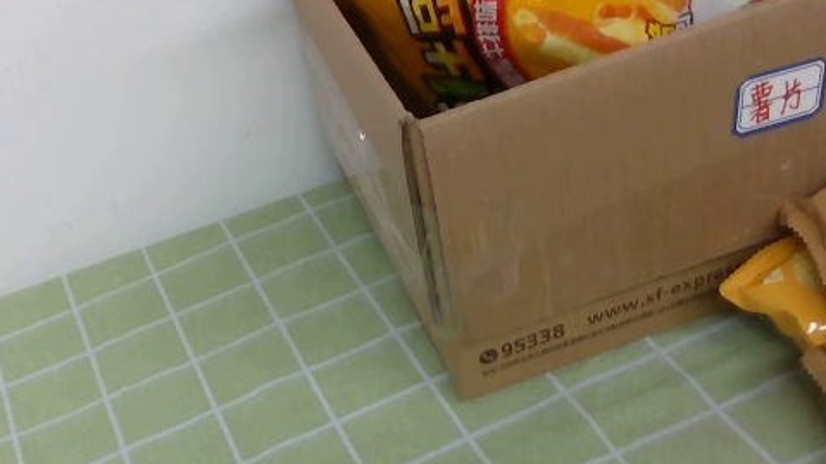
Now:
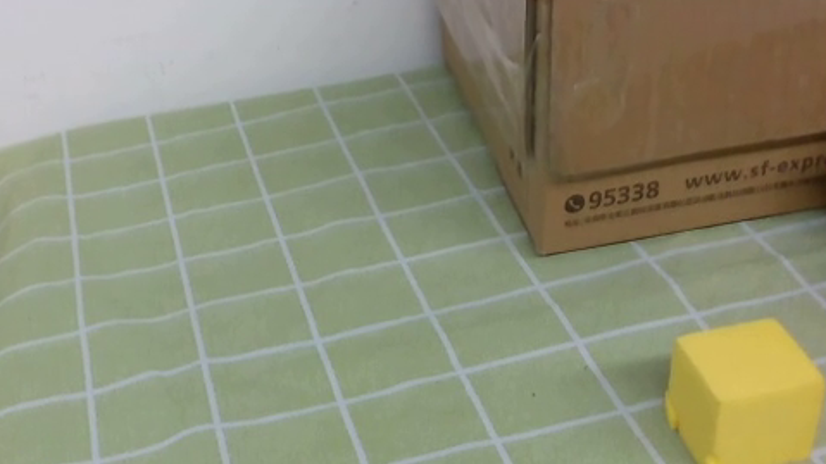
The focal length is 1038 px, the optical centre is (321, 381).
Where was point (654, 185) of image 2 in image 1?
[559, 327]
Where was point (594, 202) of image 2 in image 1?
[506, 352]
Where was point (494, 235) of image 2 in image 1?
[418, 380]
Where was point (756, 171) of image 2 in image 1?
[651, 298]
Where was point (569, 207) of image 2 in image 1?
[484, 360]
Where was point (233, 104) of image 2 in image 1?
[145, 251]
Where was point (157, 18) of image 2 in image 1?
[57, 185]
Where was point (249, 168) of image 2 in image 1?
[172, 327]
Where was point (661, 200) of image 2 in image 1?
[568, 338]
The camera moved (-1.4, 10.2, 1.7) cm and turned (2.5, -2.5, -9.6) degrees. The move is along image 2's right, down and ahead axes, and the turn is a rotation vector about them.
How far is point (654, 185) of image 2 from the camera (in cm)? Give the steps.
Same point in image 1: (559, 327)
Lens distortion: small
With the camera's turn undone = (559, 327) rotated by (-2.5, 2.5, 9.6) degrees = (609, 416)
Parallax in y = 416 - 185 = 231 px
Pixels from centre = 416 - 381 = 35 px
Depth = (focal length * move down - pixels from centre * move ahead) / parallax = (1038 * 10.2 - 35 * 1.7) / 231 = (10587.6 - 59.5) / 231 = 10528.1 / 231 = 45.6 cm
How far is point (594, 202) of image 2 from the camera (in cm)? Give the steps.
Same point in image 1: (506, 352)
Lens distortion: small
With the camera's turn undone = (506, 352) rotated by (-2.5, 2.5, 9.6) degrees = (551, 432)
Parallax in y = 432 - 202 = 230 px
Pixels from centre = 432 - 381 = 51 px
Depth = (focal length * move down - pixels from centre * move ahead) / parallax = (1038 * 10.2 - 51 * 1.7) / 230 = (10587.6 - 86.7) / 230 = 10500.9 / 230 = 45.7 cm
